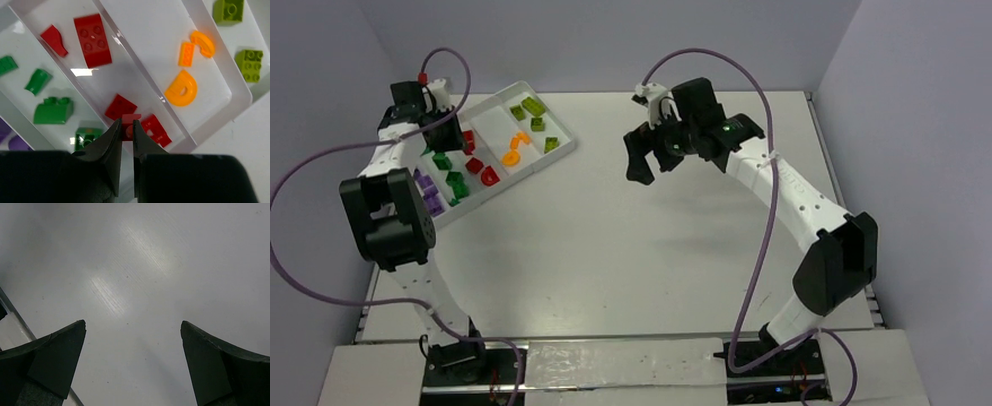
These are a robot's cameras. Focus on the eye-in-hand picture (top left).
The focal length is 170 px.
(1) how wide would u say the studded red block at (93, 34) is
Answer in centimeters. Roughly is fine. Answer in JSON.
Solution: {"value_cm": 3}
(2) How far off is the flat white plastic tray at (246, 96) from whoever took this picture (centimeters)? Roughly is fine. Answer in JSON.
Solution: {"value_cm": 24}
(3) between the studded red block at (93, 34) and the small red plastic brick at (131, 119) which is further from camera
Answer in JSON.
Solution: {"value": "studded red block"}
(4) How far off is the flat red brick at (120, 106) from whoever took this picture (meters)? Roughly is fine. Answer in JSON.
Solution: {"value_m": 0.21}
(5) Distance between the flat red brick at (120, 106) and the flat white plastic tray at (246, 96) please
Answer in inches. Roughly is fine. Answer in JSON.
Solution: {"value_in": 7}
